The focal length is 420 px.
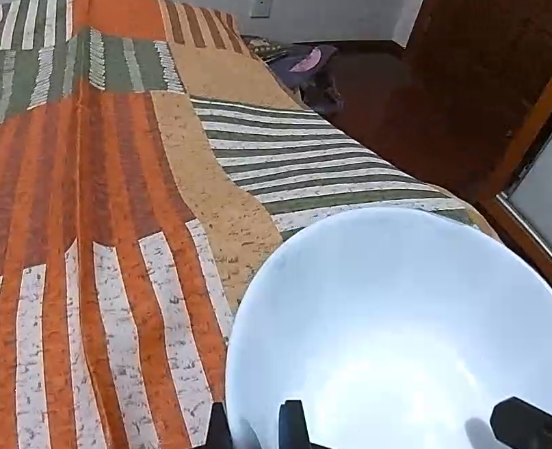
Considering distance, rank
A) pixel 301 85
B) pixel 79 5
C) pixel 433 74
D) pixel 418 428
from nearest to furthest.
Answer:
pixel 418 428
pixel 79 5
pixel 301 85
pixel 433 74

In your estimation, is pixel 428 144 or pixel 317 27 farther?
pixel 317 27

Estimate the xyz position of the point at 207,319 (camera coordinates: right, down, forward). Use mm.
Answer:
(-28, 38, 166)

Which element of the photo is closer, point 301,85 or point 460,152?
point 301,85

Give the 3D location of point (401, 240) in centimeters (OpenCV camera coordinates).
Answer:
(4.9, 0.5, 16.0)

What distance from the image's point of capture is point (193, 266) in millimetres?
181

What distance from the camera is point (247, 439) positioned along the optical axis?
95 millimetres

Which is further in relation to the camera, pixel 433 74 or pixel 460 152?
pixel 433 74

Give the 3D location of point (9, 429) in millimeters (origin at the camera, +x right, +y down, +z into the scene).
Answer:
(-98, 70, 117)

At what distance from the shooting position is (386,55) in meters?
2.092

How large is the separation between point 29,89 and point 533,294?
1.269 feet

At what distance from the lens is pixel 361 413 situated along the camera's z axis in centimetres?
14.4

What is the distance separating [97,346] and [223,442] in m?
0.081

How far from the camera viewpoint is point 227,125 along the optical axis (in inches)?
12.87

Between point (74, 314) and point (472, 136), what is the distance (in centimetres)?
182.9

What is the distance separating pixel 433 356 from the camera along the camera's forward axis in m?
0.161

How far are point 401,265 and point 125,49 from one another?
0.342 metres

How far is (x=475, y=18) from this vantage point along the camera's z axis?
1572mm

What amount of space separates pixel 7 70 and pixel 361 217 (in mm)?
374

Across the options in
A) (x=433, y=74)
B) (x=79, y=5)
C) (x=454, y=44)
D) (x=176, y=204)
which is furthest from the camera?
(x=433, y=74)

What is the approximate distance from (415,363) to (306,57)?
1278mm

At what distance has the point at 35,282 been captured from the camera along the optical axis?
0.166m

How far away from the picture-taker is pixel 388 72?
1.925 metres
